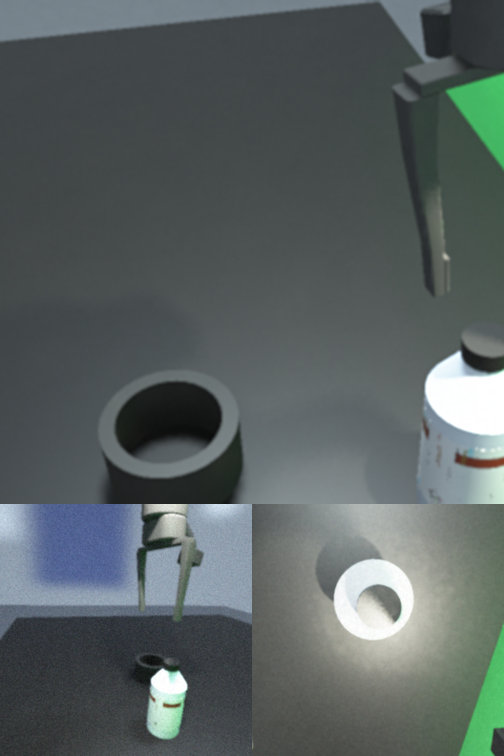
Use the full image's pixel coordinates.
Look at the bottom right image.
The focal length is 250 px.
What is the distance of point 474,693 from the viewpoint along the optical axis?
1.166 ft

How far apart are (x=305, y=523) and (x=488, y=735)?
0.516 meters

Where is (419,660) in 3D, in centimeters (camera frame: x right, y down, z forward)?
(5.4, 4.1, 33.7)

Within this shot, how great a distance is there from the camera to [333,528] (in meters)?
0.293

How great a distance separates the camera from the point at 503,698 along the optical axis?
0.503 m

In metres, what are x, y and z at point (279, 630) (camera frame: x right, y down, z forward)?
(-0.122, 0.001, 0.310)

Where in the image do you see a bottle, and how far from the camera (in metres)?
[374, 599], 0.168 metres

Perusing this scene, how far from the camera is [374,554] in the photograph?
303 mm

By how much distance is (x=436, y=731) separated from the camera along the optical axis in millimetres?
363

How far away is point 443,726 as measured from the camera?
1.187 ft

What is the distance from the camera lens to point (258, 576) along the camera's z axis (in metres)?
0.295

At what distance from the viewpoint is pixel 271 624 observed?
12.11 inches
